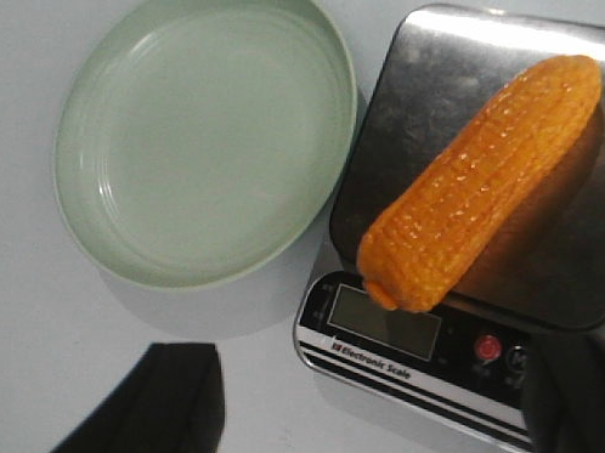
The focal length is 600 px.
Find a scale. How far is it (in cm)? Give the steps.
Pixel: (553, 275)
Edges: (430, 415), (559, 21)
Size in pixels = sqrt((559 - 430)^2 + (415 - 21)^2) = 415 px
Real size: about 19.3 cm
Distance = focal length * real size / size in pixels = 600 * 19.3 / 415 = 27.9 cm
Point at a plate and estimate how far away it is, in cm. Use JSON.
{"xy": [208, 124], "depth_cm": 36.5}
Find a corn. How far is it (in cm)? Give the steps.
Pixel: (424, 242)
Edges: (374, 299), (584, 56)
Size in pixels = sqrt((584 - 374)^2 + (299 - 56)^2) = 321 px
Real size: about 13.4 cm
Distance = focal length * real size / size in pixels = 600 * 13.4 / 321 = 25.0 cm
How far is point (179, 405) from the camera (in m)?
0.10
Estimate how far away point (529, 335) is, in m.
0.27
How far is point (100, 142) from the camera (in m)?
0.38
